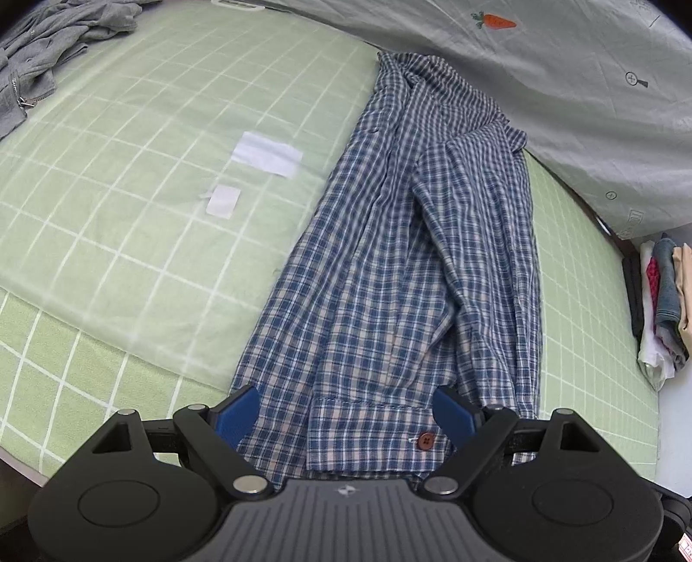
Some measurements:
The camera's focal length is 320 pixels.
How far does the camera sit from the blue plaid shirt near (389, 259)? Reply in plain English. If it isn't there, say absent.

24.0 centimeters.

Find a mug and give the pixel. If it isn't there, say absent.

absent

depth check: the spot at (549, 458) vs the spot at (381, 331), which is farther
Reply in plain English.

I'd go with the spot at (381, 331).

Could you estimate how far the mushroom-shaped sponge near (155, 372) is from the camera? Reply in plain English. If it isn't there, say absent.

absent

